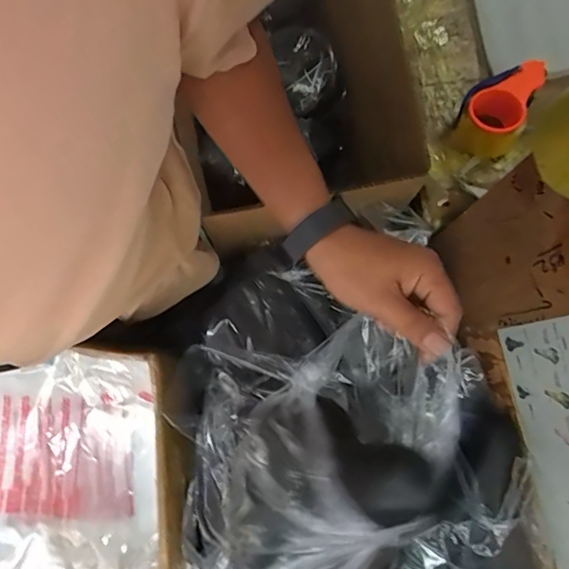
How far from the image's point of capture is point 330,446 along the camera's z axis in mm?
401

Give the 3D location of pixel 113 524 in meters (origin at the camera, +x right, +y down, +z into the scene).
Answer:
(-0.223, 0.315, 0.639)

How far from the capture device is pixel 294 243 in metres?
0.403

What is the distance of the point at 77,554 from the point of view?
633 millimetres

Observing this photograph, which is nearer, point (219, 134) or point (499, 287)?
point (219, 134)

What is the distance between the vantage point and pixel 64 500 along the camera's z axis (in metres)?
0.648

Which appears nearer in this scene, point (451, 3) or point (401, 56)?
point (401, 56)

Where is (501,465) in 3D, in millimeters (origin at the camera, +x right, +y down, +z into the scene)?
(279, 233, 629)

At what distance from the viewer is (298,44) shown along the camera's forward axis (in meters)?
0.871

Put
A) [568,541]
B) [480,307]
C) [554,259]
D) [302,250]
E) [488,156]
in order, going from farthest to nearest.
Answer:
[488,156], [480,307], [568,541], [554,259], [302,250]

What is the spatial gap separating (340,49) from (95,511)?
0.806m

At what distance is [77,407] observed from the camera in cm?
66.0

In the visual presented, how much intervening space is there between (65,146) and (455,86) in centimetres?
66.7

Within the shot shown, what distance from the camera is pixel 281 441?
0.430 meters

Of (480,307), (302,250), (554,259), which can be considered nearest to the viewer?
(302,250)

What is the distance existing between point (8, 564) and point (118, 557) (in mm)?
144

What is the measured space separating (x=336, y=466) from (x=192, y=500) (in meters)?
0.258

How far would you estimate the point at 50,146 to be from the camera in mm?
230

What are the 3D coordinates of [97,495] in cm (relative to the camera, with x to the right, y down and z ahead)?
(-24.8, 28.0, 64.7)

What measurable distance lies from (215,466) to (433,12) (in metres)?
0.748

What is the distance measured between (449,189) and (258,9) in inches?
18.35

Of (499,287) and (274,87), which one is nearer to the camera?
(274,87)

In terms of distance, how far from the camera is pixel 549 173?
0.340m
